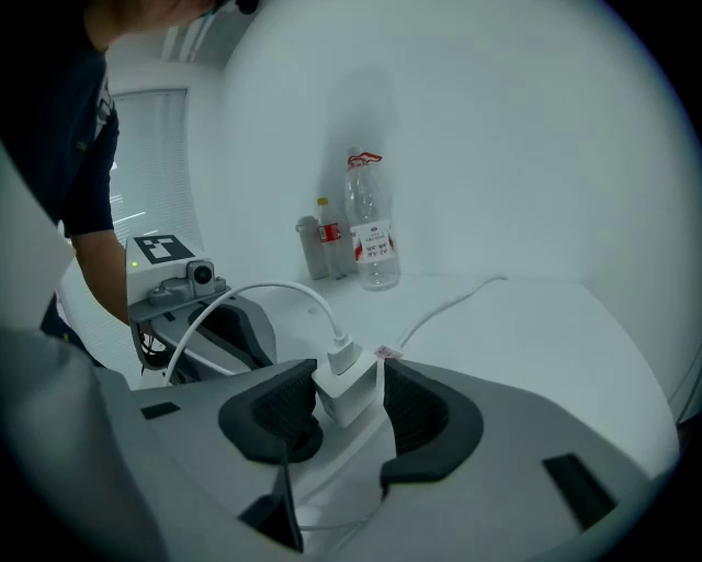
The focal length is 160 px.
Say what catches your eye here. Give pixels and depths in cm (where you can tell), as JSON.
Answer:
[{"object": "white charger", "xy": [349, 394], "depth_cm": 8.3}, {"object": "white cable", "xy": [262, 285]}]

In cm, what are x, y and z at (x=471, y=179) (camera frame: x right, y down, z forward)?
(25.1, -20.9, 27.2)

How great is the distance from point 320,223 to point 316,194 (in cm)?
10.4

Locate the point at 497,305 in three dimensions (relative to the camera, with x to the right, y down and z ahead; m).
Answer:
(0.242, 0.045, 0.221)

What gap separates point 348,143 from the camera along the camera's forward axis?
0.382 meters

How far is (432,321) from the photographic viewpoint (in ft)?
0.783

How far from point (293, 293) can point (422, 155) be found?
0.504 m

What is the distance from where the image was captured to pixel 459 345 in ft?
0.596

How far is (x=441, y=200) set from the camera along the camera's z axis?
12.77 inches

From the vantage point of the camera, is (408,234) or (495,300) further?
(408,234)

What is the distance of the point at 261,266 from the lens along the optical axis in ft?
2.600

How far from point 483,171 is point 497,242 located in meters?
0.151

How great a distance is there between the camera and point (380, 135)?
0.335 m

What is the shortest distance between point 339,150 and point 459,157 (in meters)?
0.313

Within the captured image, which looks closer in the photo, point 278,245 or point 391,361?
point 391,361

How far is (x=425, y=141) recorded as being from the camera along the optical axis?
29.1 centimetres

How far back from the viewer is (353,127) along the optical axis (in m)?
0.357

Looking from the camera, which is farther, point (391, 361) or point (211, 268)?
point (211, 268)
